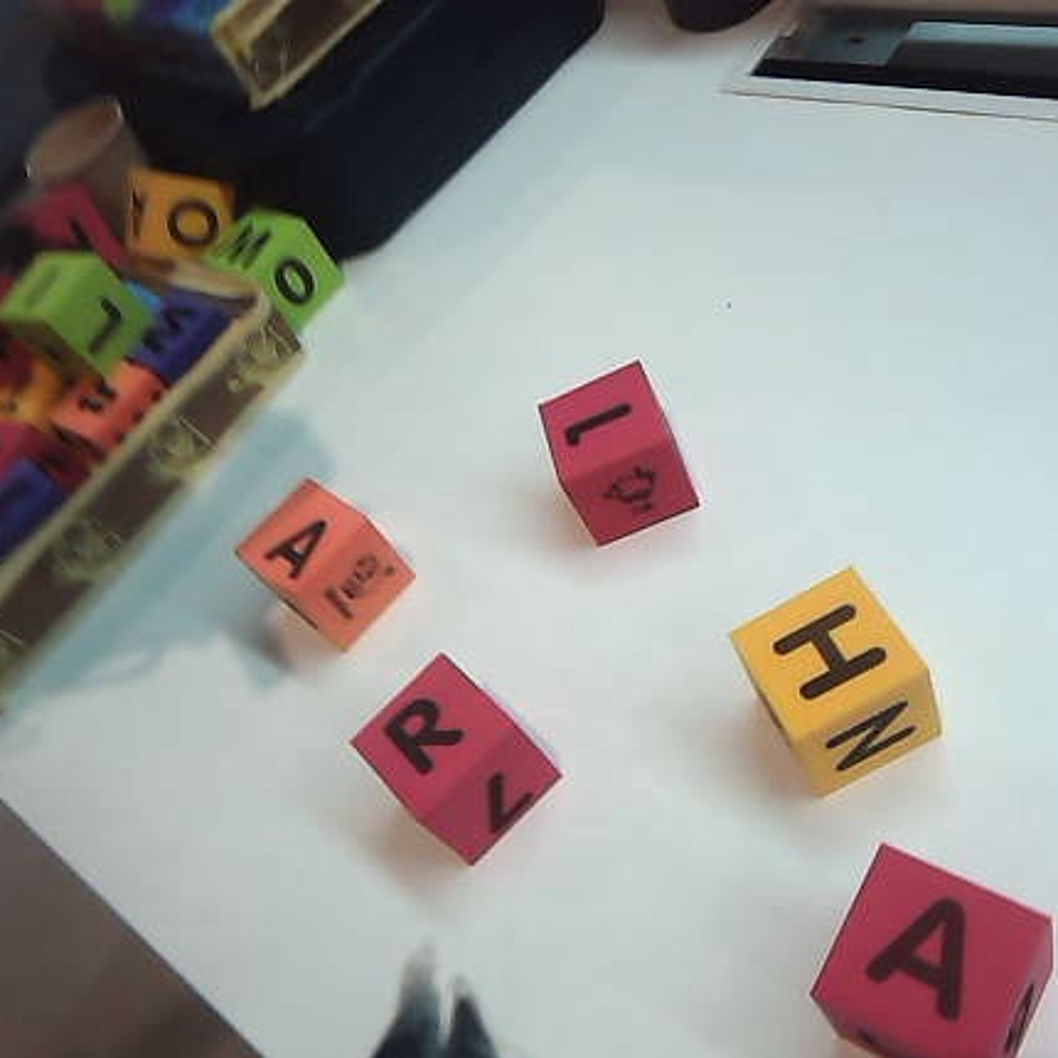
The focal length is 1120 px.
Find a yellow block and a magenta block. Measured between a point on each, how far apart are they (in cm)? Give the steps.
Yellow block: pixel (837, 675), depth ≈ 37.8 cm
Magenta block: pixel (623, 478), depth ≈ 47.7 cm
Difference across the image ≈ 10.0 cm
Depth difference = 47.7 - 37.8 = 9.9 cm
Total distance = sqrt(difference across the image^2 + depth difference^2) = sqrt(10.0^2 + 9.9^2) = 14.1 cm
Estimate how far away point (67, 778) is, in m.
0.554
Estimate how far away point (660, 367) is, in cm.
56.0
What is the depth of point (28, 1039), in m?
1.384
